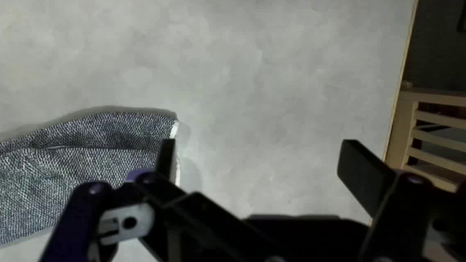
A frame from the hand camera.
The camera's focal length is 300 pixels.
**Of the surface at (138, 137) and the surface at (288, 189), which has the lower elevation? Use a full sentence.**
The one that's lower is the surface at (288, 189).

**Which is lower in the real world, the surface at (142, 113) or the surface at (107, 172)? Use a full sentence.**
The one that's lower is the surface at (142, 113).

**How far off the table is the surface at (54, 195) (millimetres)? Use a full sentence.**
The surface at (54, 195) is 30 millimetres above the table.

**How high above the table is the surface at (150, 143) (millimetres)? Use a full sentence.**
The surface at (150, 143) is 21 millimetres above the table.

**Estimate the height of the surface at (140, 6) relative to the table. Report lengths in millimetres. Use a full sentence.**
Relative to the table, the height of the surface at (140, 6) is 0 millimetres.

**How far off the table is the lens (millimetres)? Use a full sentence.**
The lens's height over the table is 419 millimetres.

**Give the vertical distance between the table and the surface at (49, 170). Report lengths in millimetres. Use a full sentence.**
The surface at (49, 170) is 59 millimetres above the table.

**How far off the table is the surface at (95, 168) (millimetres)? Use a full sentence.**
Relative to the table, the height of the surface at (95, 168) is 60 millimetres.

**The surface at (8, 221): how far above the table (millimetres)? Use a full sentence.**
Measured up from the table, the surface at (8, 221) is at 30 millimetres.

